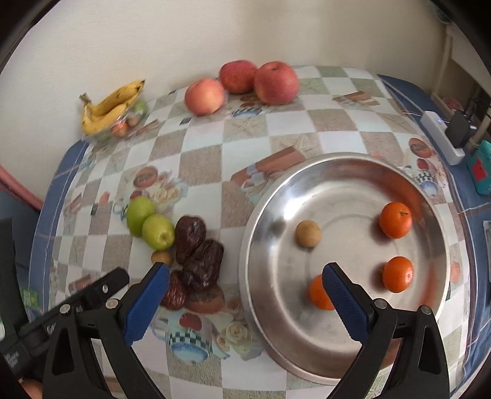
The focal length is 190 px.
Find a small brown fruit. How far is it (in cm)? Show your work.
Pixel: (307, 232)
Edge pixels: (308, 220), (308, 247)
Size in the image = 247 - 220 = 27 px
True size: about 2.6 cm
Depth = focal length * true size / size in the image = 190 * 2.6 / 27 = 18.3 cm
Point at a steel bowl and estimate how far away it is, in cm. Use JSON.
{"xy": [343, 191], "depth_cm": 19.5}
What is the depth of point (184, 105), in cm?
34.7
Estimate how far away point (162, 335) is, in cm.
16.8
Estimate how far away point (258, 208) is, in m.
0.175
